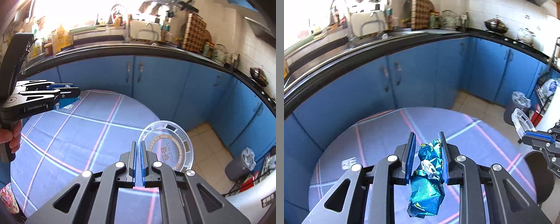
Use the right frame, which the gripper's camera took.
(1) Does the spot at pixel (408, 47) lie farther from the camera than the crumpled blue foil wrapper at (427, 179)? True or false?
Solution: true
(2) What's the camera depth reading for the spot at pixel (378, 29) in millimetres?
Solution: 672
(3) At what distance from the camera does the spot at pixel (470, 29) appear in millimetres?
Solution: 1322
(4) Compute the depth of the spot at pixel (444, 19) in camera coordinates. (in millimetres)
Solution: 1059
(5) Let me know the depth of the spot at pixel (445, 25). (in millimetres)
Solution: 1096
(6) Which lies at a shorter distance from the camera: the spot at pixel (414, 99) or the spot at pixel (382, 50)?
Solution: spot at pixel (382, 50)
